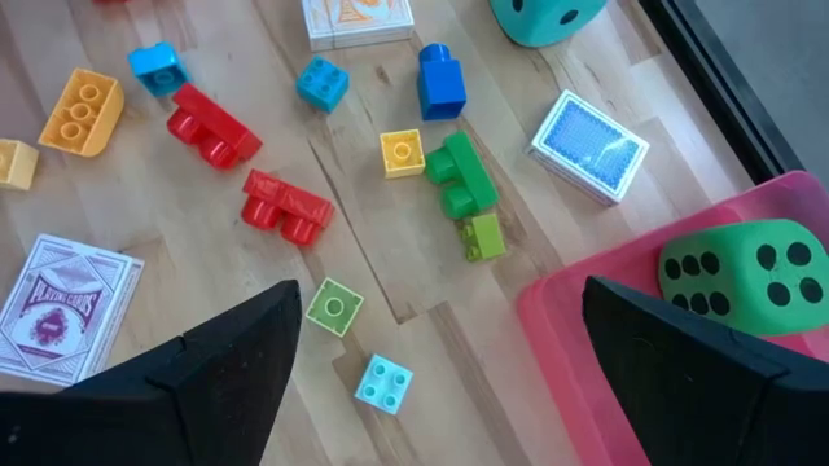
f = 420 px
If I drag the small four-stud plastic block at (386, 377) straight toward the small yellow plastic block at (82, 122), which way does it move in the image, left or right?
left
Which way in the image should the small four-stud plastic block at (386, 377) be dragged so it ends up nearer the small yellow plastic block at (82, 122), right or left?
left
